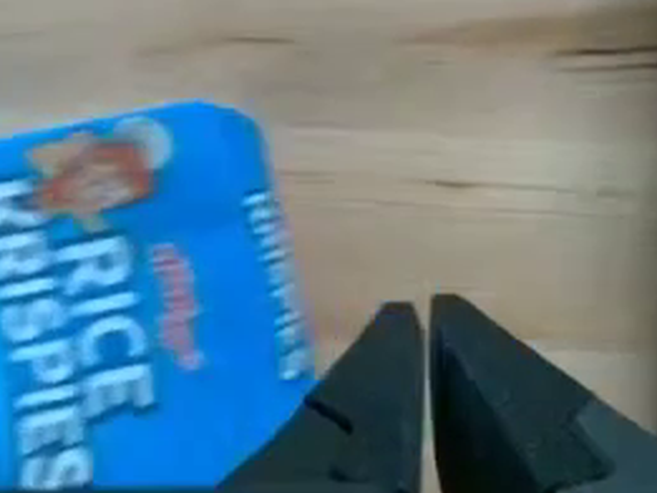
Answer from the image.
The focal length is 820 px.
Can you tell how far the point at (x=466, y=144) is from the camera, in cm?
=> The depth is 17.9 cm.
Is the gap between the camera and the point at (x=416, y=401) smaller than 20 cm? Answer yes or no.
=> Yes
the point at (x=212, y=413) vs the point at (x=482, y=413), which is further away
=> The point at (x=212, y=413) is farther.
